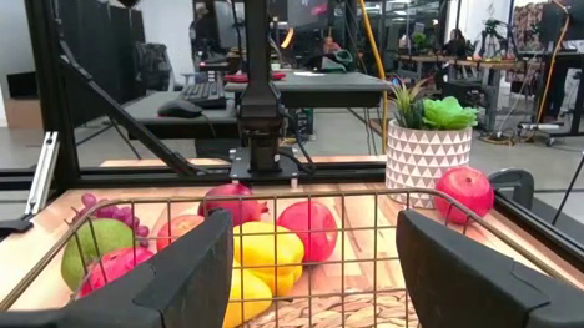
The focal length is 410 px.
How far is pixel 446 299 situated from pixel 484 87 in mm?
5231

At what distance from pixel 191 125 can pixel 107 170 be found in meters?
0.316

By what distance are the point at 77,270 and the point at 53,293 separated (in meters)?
0.059

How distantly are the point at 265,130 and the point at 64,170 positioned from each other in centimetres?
36.6

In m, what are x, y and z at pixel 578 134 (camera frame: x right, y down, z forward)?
(3.182, -0.334, 4.517)

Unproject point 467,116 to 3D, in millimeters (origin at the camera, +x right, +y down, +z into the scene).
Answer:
(259, -70, 602)

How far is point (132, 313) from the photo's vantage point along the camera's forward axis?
0.182 feet

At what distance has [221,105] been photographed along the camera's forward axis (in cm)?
118.0

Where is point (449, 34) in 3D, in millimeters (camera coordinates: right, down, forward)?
(2069, -1704, 5301)

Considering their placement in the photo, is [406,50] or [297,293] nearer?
[297,293]

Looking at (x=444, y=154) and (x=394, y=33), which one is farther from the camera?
(x=394, y=33)

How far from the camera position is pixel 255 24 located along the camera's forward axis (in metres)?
0.668

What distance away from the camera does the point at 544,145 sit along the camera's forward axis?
4361 mm

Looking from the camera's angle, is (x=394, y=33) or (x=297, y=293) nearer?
(x=297, y=293)

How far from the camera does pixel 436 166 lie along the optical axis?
61.2 cm

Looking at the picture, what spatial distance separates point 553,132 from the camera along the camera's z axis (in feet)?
14.642

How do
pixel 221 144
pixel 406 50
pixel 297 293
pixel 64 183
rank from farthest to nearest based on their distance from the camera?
pixel 406 50 → pixel 221 144 → pixel 64 183 → pixel 297 293

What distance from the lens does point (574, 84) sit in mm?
4385

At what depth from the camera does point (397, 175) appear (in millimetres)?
661

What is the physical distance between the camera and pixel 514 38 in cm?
474.7

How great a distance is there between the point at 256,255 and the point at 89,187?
1.527 feet

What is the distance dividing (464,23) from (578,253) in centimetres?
553.7

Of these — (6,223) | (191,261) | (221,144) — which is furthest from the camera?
(221,144)
